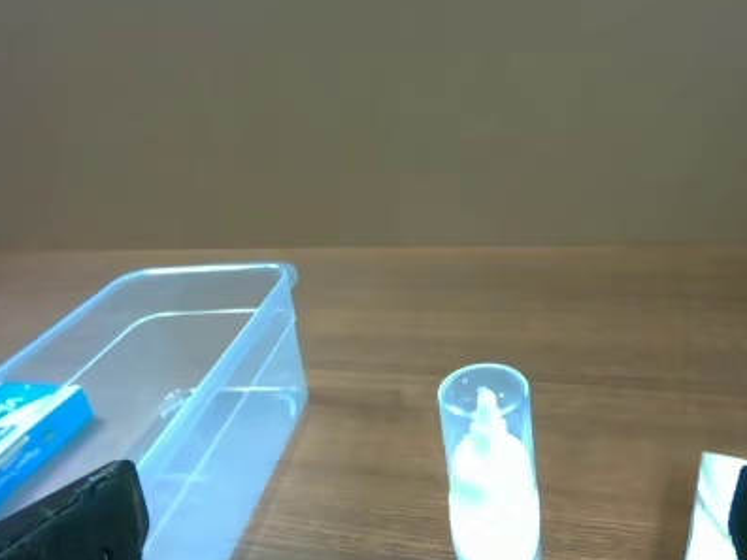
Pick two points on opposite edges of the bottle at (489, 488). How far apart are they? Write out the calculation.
Actual span: about 2.9 cm
Opposite edges: (449, 492), (537, 484)
Span in the image = sqrt((537 - 449)^2 + (492 - 484)^2) = 88 px
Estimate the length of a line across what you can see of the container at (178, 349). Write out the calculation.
Actual span: about 16.0 cm
Opposite edges: (29, 345), (274, 466)
Span in the image = sqrt((274 - 29)^2 + (466 - 345)^2) = 273 px
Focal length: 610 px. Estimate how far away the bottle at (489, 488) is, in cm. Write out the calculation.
Depth = focal length * actual span / span in the image = 610 * 2.9 / 88 = 20.1 cm
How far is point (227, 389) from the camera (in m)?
0.310
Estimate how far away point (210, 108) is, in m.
0.628
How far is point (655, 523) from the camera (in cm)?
30.2
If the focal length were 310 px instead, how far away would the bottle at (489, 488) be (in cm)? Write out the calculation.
Depth = focal length * actual span / span in the image = 310 * 2.9 / 88 = 10.2 cm
